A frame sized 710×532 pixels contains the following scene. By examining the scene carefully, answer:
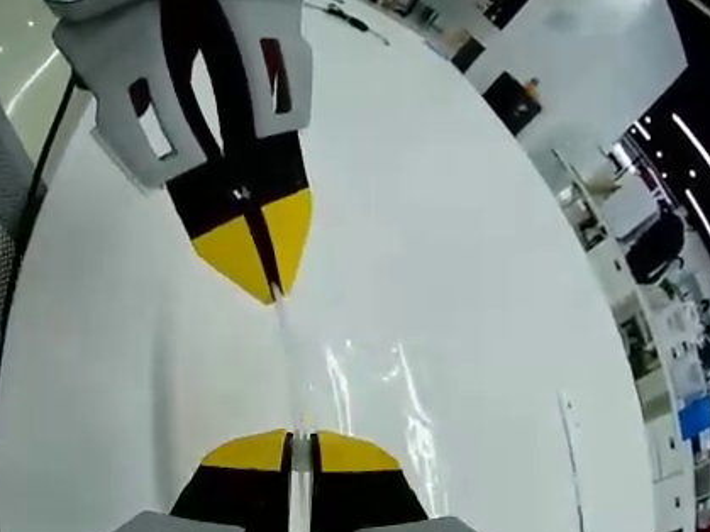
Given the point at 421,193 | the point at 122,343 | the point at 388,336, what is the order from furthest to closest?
the point at 421,193
the point at 388,336
the point at 122,343

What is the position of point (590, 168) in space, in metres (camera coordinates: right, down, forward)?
(1.605, -0.619, 1.955)

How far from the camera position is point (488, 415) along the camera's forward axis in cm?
31.7

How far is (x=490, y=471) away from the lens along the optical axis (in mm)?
281

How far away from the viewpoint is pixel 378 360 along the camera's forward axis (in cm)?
27.4

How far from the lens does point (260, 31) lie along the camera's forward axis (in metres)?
0.089

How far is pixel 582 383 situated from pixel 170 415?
603 millimetres

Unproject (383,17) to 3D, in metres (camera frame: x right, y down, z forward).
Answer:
(0.166, -1.061, 1.271)

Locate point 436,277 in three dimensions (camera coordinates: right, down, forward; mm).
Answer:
(88, 12, 379)

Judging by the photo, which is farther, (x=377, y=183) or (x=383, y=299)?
(x=377, y=183)

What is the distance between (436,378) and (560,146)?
7.746 feet

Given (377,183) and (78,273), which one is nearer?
(78,273)

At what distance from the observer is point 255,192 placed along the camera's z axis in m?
0.120

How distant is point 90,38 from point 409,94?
742 millimetres

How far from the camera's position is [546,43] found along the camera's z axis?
1.905m

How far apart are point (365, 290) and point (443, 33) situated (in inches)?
217.24

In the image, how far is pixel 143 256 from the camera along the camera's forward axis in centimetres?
20.2

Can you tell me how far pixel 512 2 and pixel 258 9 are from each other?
3.241 metres

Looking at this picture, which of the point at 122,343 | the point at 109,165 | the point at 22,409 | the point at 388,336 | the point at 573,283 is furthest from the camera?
the point at 573,283

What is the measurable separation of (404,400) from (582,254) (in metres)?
0.935

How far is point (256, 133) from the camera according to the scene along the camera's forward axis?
109 millimetres

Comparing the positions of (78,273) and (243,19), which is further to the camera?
(78,273)

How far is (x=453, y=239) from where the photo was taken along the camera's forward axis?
44.6 centimetres
